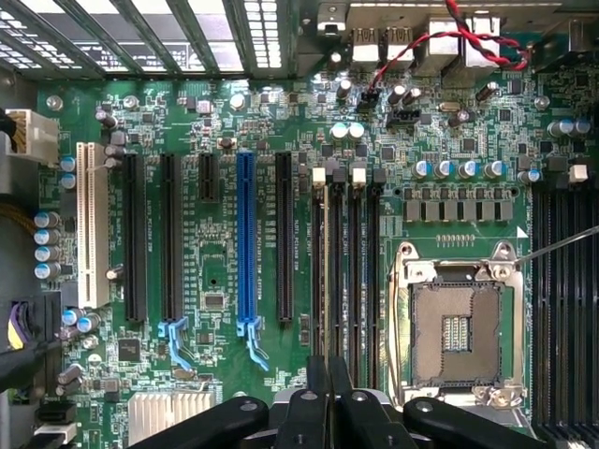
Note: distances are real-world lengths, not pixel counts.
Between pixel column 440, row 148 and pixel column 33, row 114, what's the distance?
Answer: Roughly 215 mm
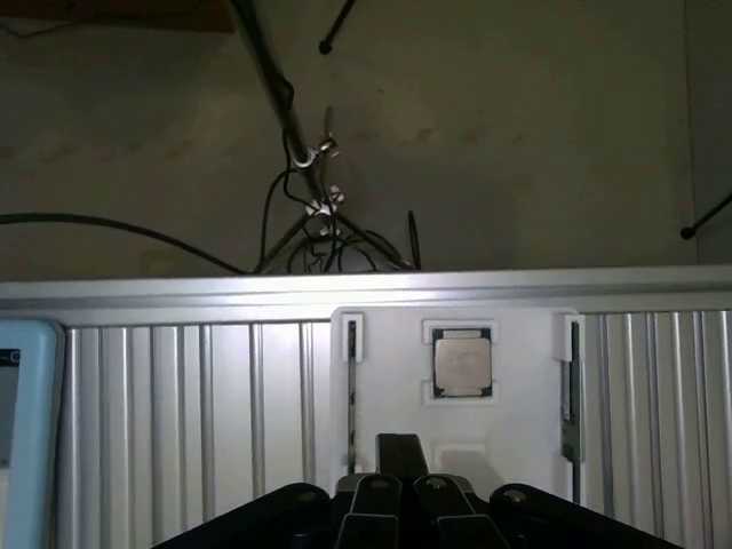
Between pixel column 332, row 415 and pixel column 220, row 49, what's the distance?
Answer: Roughly 1234 mm
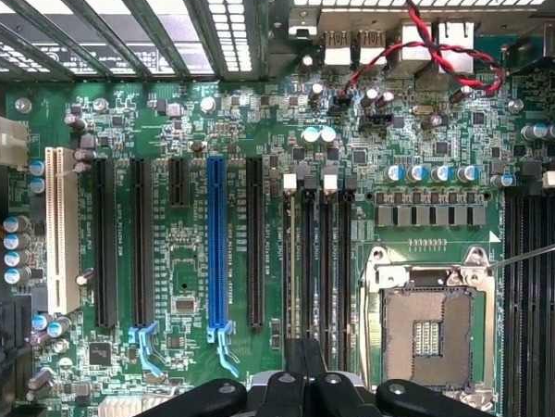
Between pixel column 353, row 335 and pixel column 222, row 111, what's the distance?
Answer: Roughly 145 mm
